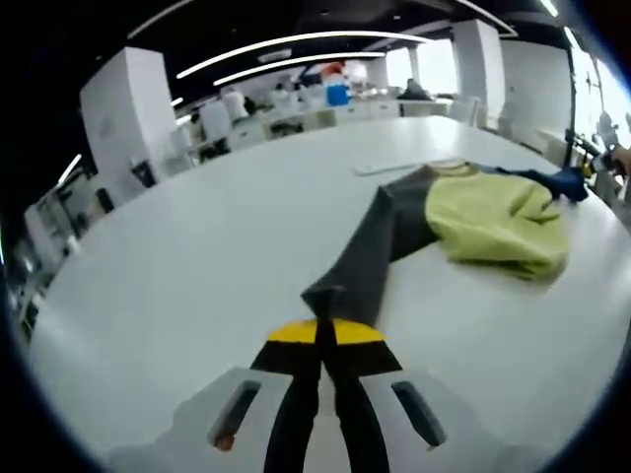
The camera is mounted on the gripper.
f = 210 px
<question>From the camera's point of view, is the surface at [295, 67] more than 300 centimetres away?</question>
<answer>yes</answer>
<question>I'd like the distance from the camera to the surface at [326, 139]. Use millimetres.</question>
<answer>about 678 millimetres</answer>
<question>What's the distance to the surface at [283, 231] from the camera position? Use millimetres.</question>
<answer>about 289 millimetres</answer>
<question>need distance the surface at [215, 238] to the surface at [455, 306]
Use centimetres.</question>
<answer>about 33.3 centimetres</answer>
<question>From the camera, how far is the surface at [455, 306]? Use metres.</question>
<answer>about 0.152 metres</answer>
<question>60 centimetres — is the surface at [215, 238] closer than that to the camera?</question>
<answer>yes</answer>
